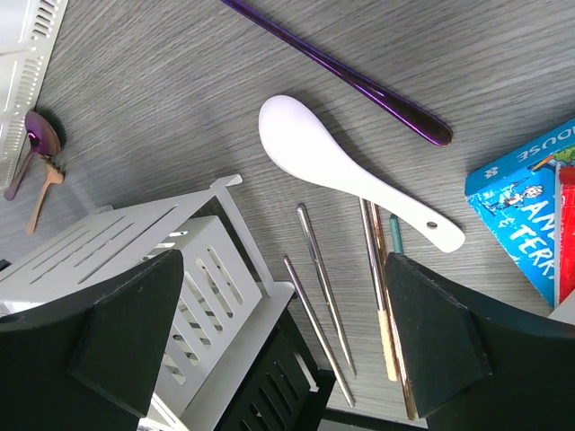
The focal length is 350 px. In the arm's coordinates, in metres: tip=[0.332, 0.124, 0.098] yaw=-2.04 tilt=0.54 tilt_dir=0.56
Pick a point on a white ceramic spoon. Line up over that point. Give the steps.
White ceramic spoon: pixel (296, 141)
Where the gripper would land: (339, 185)
Offset right in the picture ≈ -0.026 m
Offset up in the picture ≈ 0.023 m
Picture right, in the arm's axes = (cos(yaw), sin(yaw)) = (cos(-2.04), sin(-2.04)) = (-0.452, -0.892)
Picture up, in the arm's axes = (-sin(yaw), cos(yaw)) = (0.892, -0.452)
Move = offset right × picture right + offset up × picture up = -0.026 × (-0.452, -0.892) + 0.023 × (0.892, -0.452) = (0.032, 0.013) m
Goal = tip + move = (0.332, 0.124) + (0.032, 0.013) = (0.364, 0.137) m
Distance to move = √(0.032² + 0.013²) = 0.035 m
Lined up before the move (within 0.02 m)? 0.035 ≥ 0.02, so no
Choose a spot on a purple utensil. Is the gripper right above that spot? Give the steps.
Purple utensil: pixel (426, 125)
Where the gripper would land: (339, 185)
Offset right in the picture ≈ 0.037 m
Offset up in the picture ≈ 0.039 m
Picture right, in the arm's axes = (cos(yaw), sin(yaw)) = (cos(-2.04), sin(-2.04)) = (-0.452, -0.892)
Picture up, in the arm's axes = (-sin(yaw), cos(yaw)) = (0.892, -0.452)
Move = offset right × picture right + offset up × picture up = 0.037 × (-0.452, -0.892) + 0.039 × (0.892, -0.452) = (0.018, -0.051) m
Goal = tip + move = (0.332, 0.124) + (0.018, -0.051) = (0.350, 0.073) m
Distance to move = √(0.018² + (-0.051)²) = 0.054 m
Lined up (within 0.02 m)? 0.054 ≥ 0.02, so no
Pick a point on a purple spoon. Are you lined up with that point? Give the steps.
Purple spoon: pixel (45, 143)
Where the gripper would land: (339, 185)
Offset right in the picture ≈ -0.272 m
Offset up in the picture ≈ -0.026 m (as if seen from straight overhead; perspective puts the point's pixel above the landing spot)
Picture right, in the arm's axes = (cos(yaw), sin(yaw)) = (cos(-2.04), sin(-2.04)) = (-0.452, -0.892)
Picture up, in the arm's axes = (-sin(yaw), cos(yaw)) = (0.892, -0.452)
Move = offset right × picture right + offset up × picture up = -0.272 × (-0.452, -0.892) + (-0.026) × (0.892, -0.452) = (0.100, 0.254) m
Goal = tip + move = (0.332, 0.124) + (0.100, 0.254) = (0.432, 0.378) m
Distance to move = √(0.100² + 0.254²) = 0.273 m
Lined up (within 0.02 m)? 0.273 ≥ 0.02, so no
